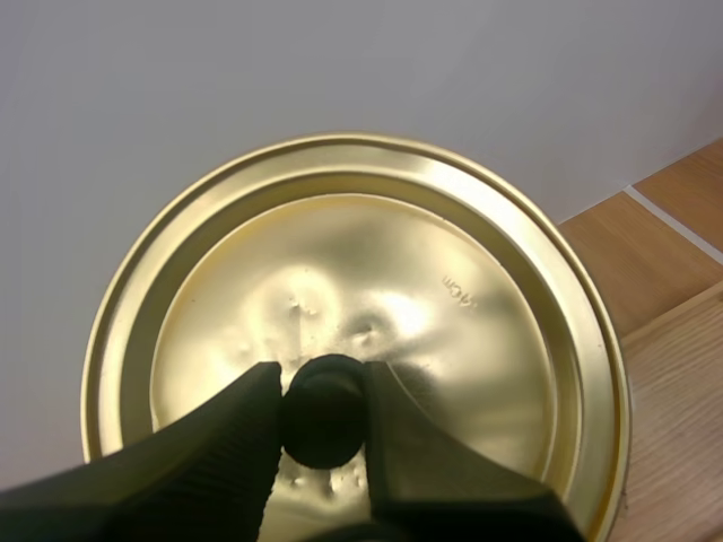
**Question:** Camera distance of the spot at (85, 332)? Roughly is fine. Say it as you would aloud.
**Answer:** Thirty-two centimetres

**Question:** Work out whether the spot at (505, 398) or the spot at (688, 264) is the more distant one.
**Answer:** The spot at (688, 264)

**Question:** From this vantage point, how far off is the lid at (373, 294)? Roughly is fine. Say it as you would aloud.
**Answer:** Fifteen centimetres

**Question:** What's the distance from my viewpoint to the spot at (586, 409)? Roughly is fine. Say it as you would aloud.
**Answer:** Thirteen centimetres

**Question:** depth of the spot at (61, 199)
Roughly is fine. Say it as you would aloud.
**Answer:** Twenty-four centimetres

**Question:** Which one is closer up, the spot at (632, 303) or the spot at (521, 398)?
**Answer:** The spot at (521, 398)

